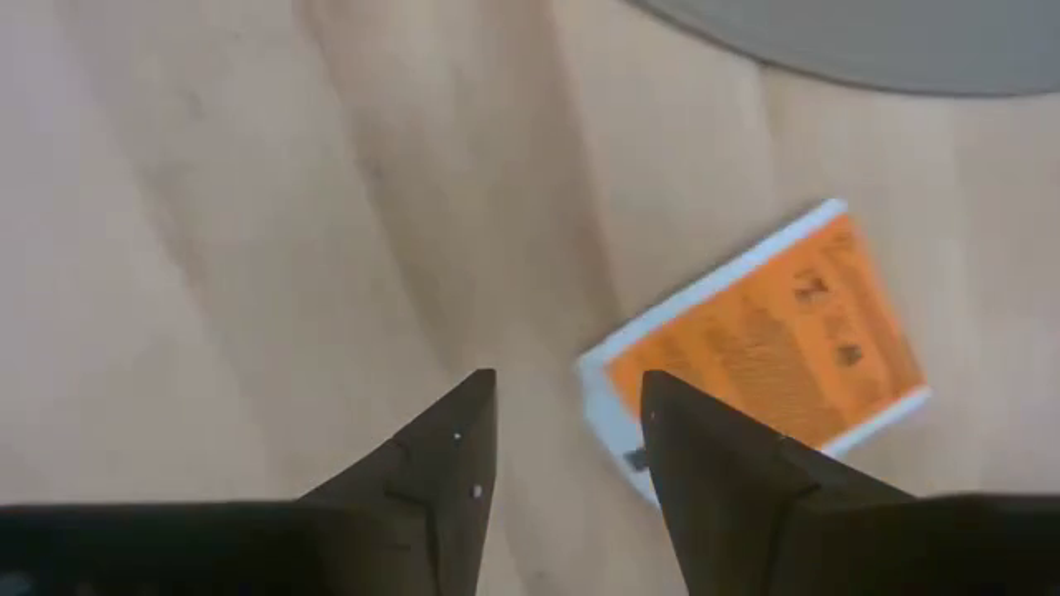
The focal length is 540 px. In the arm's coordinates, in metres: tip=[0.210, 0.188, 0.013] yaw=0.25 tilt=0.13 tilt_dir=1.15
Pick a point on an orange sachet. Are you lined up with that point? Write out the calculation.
Orange sachet: pixel (779, 338)
Where the gripper would land: (560, 349)
Offset right in the picture ≈ 0.057 m
Offset up in the picture ≈ 0.001 m
Picture right, in the arm's axes = (cos(yaw), sin(yaw)) = (cos(0.25), sin(0.25)) = (0.969, 0.247)
Picture up, in the arm's axes = (-sin(yaw), cos(yaw)) = (-0.247, 0.969)
Move = offset right × picture right + offset up × picture up = 0.057 × (0.969, 0.247) + 0.001 × (-0.247, 0.969) = (0.055, 0.015) m
New position = tip + move = (0.210, 0.188) + (0.055, 0.015) = (0.265, 0.203) m
Distance to move = √(0.055² + 0.015²) = 0.057 m
Lined up (within 0.02 m)? 0.057 ≥ 0.02, so no
